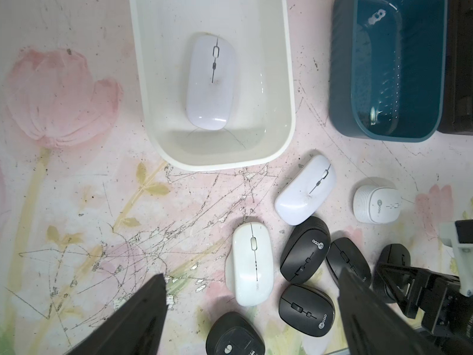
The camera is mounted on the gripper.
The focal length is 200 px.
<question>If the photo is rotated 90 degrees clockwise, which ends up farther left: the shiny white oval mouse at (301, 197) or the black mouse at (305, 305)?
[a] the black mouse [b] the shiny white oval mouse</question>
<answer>a</answer>
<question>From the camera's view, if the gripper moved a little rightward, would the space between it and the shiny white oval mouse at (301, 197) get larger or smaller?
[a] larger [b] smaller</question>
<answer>b</answer>
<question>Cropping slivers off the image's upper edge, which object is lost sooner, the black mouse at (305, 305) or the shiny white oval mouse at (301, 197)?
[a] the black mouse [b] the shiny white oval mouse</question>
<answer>b</answer>
